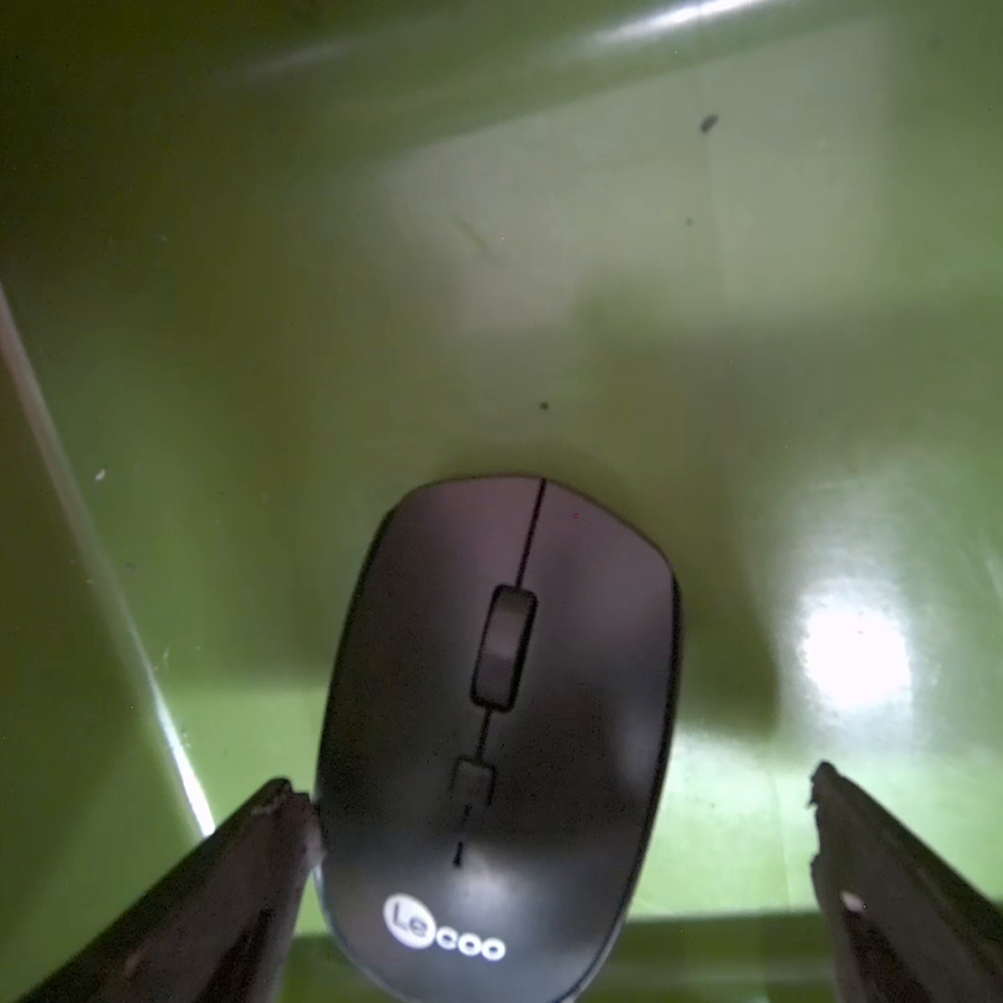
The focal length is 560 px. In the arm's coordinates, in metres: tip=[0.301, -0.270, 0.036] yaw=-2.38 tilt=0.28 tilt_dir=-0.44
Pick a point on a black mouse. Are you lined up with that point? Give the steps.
Black mouse: at (497, 722)
Where the gripper would land: (553, 802)
Gap right in the picture ≈ -0.009 m
Gap up in the picture ≈ 0.013 m
Picture right, in the arm's axes = (cos(yaw), sin(yaw)) = (cos(-2.38), sin(-2.38)) = (-0.724, -0.690)
Picture up, in the arm's axes = (-sin(yaw), cos(yaw)) = (0.690, -0.724)
Move = gap right × picture right + gap up × picture up = -0.009 × (-0.724, -0.690) + 0.013 × (0.690, -0.724) = (0.015, -0.003) m
Target = tip + move = (0.301, -0.270) + (0.015, -0.003) = (0.316, -0.273) m
Length of the move = √(0.015² + (-0.003)²) = 0.015 m
Lined up (within 0.02 m)? 0.015 < 0.02, so yes
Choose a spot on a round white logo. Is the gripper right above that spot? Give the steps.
Round white logo: at (409, 917)
Where the gripper would land: (553, 802)
Gap right in the picture ≈ -0.026 m
Gap up in the picture ≈ -0.023 m
Picture right, in the arm's axes = (cos(yaw), sin(yaw)) = (cos(-2.38), sin(-2.38)) = (-0.724, -0.690)
Picture up, in the arm's axes = (-sin(yaw), cos(yaw)) = (0.690, -0.724)
Move = gap right × picture right + gap up × picture up = -0.026 × (-0.724, -0.690) + (-0.023) × (0.690, -0.724) = (0.003, 0.035) m
Target = tip + move = (0.301, -0.270) + (0.003, 0.035) = (0.304, -0.235) m
Length of the move = √(0.003² + 0.035²) = 0.035 m
Lined up (within 0.02 m)? 0.035 ≥ 0.02, so no
